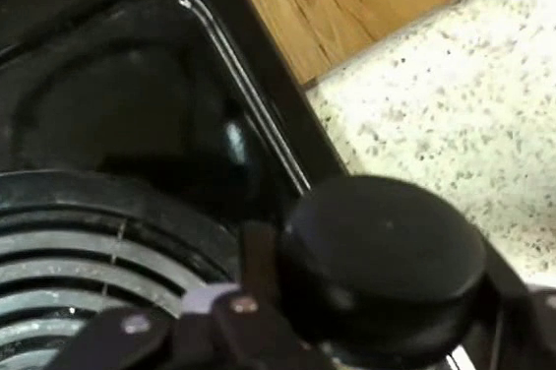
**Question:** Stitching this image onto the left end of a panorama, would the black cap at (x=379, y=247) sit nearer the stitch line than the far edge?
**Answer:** Yes.

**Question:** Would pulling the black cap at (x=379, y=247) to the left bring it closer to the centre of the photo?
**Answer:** Yes.

